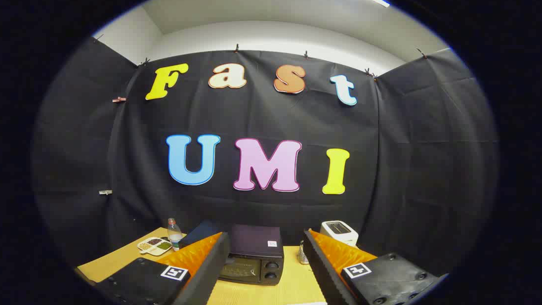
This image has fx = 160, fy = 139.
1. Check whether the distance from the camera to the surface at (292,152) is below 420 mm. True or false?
false
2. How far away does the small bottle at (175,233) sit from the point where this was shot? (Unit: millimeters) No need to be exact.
478 mm
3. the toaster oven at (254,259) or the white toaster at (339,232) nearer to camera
the toaster oven
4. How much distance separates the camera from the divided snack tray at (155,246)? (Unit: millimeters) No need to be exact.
498 mm
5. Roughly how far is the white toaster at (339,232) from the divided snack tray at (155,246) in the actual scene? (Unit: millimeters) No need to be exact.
874 mm
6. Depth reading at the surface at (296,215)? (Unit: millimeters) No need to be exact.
851 mm
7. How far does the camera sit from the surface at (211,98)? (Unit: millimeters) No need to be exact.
887 mm
